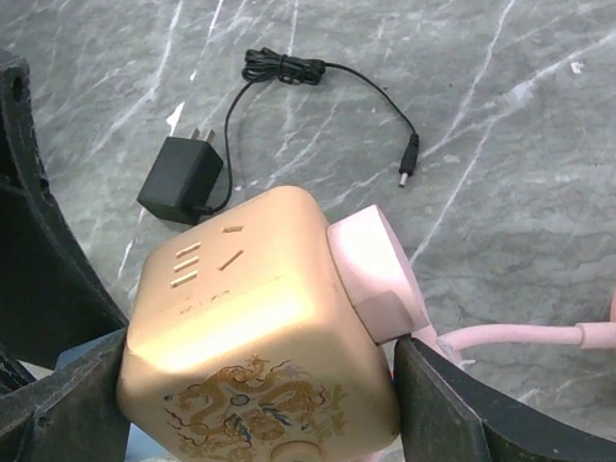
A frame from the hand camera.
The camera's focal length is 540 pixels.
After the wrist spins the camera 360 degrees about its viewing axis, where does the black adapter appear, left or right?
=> left
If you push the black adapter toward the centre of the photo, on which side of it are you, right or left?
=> left
